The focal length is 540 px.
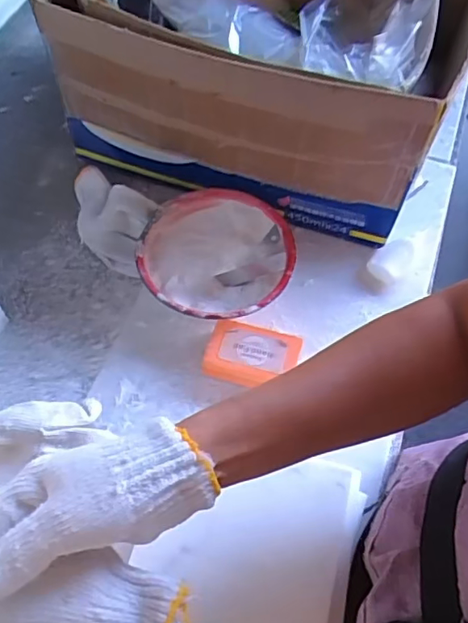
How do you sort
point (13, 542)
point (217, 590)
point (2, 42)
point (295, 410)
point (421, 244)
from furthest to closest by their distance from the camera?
point (2, 42) > point (421, 244) > point (217, 590) > point (295, 410) > point (13, 542)

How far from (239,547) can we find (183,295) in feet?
0.867

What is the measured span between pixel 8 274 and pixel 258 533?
16.48 inches

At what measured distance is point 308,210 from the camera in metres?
0.624

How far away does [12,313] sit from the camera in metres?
0.602

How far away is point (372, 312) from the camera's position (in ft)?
1.964

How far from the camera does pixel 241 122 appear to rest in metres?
0.541

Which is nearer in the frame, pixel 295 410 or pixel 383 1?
pixel 295 410

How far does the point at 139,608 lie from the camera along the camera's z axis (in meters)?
0.277

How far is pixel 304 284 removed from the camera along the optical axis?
62.0 cm

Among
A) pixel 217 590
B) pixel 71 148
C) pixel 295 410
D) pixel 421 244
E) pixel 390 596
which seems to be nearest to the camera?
pixel 295 410

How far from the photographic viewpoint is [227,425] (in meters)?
0.296

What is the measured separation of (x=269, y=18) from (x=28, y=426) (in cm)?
50.7

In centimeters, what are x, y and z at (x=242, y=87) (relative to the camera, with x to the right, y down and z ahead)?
(0.8, -20.3, 50.6)

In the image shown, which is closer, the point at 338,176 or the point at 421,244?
the point at 338,176

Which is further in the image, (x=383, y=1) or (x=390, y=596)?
(x=383, y=1)

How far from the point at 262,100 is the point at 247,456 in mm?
348

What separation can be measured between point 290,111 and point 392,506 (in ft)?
1.178

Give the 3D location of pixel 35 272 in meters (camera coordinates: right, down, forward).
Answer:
(-0.230, -0.043, 0.631)

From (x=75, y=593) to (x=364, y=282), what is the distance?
1.470 ft

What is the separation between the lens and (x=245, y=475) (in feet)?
1.021

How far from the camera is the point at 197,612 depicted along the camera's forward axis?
37.6 centimetres

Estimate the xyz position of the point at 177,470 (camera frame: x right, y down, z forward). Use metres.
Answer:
(-0.030, 0.084, 0.275)
